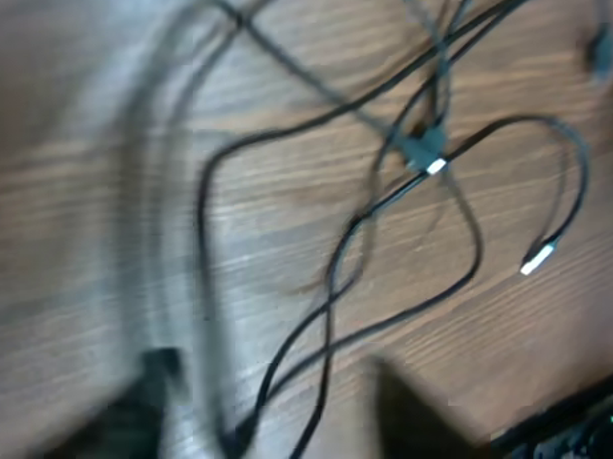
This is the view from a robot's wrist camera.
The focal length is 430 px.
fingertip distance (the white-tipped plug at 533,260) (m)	0.340
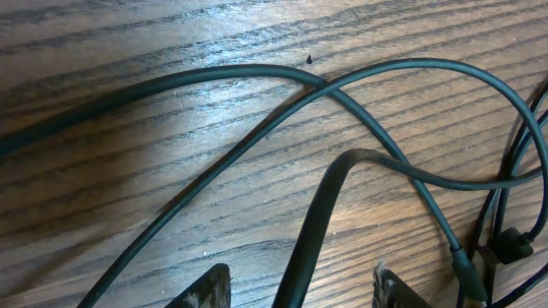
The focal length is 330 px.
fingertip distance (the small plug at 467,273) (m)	0.120
